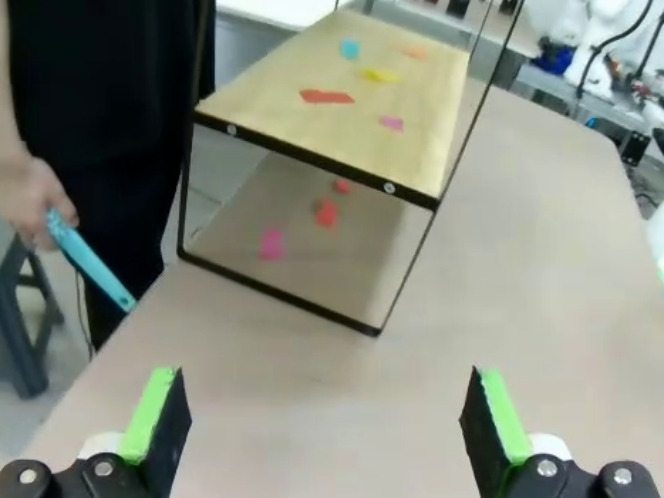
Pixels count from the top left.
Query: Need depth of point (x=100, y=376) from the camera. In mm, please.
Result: 371 mm from the camera.
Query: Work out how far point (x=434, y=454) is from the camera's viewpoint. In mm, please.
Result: 391 mm from the camera.
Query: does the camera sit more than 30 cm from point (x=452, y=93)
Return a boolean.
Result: true
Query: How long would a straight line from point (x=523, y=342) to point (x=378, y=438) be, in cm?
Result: approx 20.8 cm
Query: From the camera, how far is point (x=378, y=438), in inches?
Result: That's 15.5 in.
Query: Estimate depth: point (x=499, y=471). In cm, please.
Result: Its depth is about 10.3 cm.
